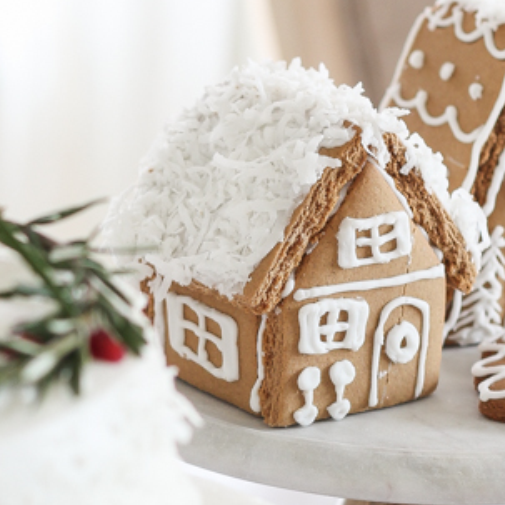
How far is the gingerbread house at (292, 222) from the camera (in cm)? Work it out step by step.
Opposite edges: (109, 210), (437, 386)
Actual size ≈ 17.3 cm
Size in pixels = √((437 - 109)² + (386 - 210)²) = 372 px
Focal length ≈ 1860 px
Depth = focal length · actual size / size in pixels = 1860 · 17.3 / 372 = 86.5 cm
